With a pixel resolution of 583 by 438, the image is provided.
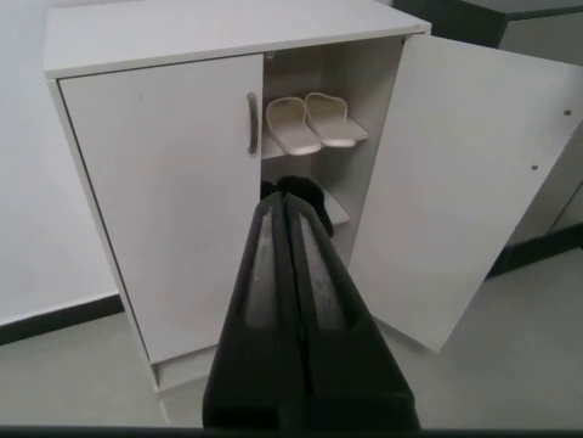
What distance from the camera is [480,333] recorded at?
1.037 meters

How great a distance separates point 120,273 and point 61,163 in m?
0.271

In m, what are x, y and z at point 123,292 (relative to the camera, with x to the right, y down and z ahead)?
(-0.249, 0.108, 0.563)

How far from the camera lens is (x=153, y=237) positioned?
1.741ft

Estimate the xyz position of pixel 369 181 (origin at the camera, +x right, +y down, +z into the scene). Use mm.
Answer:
(128, -62, 684)

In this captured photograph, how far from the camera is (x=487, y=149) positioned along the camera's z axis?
0.548 meters

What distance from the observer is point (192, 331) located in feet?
2.350

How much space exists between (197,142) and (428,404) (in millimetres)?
765

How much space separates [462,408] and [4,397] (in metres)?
0.987

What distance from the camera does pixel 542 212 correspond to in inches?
40.82

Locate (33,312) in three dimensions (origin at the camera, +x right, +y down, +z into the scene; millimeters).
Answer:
(-589, 212, 846)

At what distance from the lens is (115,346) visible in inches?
34.99

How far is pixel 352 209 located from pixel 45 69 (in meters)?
0.576

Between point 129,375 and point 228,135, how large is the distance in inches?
25.26

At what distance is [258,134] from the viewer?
19.66 inches

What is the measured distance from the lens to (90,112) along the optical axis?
388 mm

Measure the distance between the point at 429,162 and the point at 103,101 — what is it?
0.448m

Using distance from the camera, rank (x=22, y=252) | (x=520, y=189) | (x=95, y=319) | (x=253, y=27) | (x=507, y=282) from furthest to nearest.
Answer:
(x=507, y=282), (x=95, y=319), (x=22, y=252), (x=520, y=189), (x=253, y=27)

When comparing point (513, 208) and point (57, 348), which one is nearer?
point (513, 208)

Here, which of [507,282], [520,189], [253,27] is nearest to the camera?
[253,27]

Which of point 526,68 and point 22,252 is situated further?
point 22,252

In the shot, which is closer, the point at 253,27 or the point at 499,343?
the point at 253,27

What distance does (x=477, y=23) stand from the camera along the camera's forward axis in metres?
0.618
